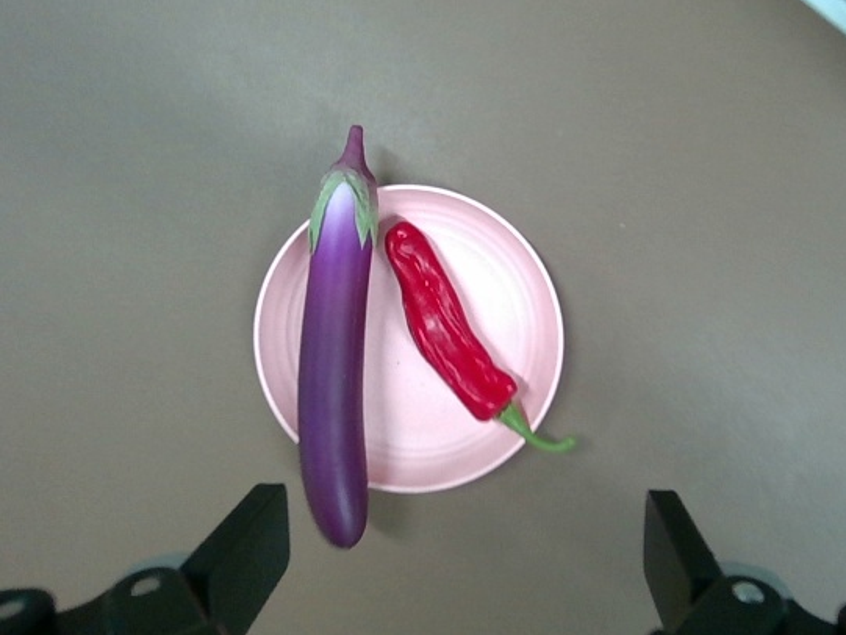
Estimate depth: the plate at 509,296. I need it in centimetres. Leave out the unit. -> 40.1
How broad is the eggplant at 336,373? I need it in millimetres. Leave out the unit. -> 36
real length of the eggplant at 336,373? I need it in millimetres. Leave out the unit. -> 230
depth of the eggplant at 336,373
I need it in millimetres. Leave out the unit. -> 354
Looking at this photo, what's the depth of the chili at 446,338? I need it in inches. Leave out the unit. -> 14.9
